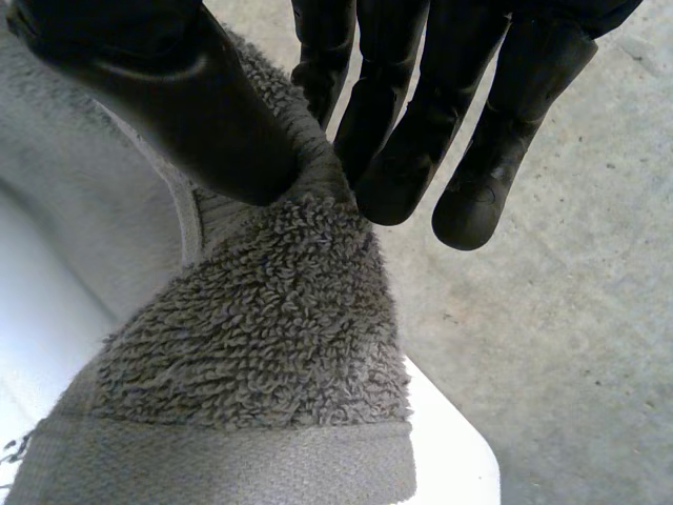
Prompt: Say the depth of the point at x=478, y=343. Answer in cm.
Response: 70.7 cm.

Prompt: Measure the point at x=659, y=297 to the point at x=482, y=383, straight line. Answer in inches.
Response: Somewhere around 11.7 in.

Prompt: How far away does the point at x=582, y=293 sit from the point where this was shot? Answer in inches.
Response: It's roughly 25.1 in from the lens.

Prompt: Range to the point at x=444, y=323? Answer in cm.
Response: The depth is 72.3 cm.

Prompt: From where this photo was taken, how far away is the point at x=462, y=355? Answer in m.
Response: I'd estimate 0.720 m.

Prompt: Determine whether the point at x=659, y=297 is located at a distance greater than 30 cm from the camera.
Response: yes

